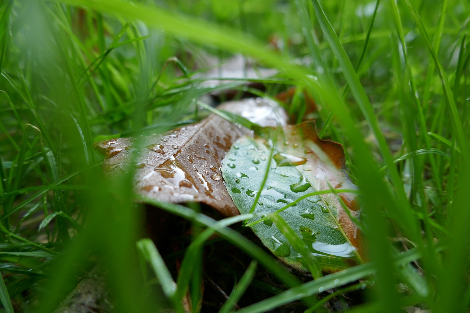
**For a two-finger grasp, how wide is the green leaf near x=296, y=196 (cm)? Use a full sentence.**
For the green leaf near x=296, y=196, the width is 4 cm.

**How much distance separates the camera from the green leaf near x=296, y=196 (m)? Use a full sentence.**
The depth of the green leaf near x=296, y=196 is 0.11 m.

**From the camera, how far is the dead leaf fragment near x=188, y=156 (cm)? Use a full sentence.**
The distance from the camera to the dead leaf fragment near x=188, y=156 is 12 cm.

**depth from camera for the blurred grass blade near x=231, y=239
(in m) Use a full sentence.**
The distance from the camera to the blurred grass blade near x=231, y=239 is 0.08 m.

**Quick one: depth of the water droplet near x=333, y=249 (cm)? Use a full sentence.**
Along the camera's viewing axis, the water droplet near x=333, y=249 is 10 cm out.

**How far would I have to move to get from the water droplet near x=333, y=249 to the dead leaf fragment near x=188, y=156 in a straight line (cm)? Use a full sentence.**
The distance of the water droplet near x=333, y=249 from the dead leaf fragment near x=188, y=156 is about 6 cm.

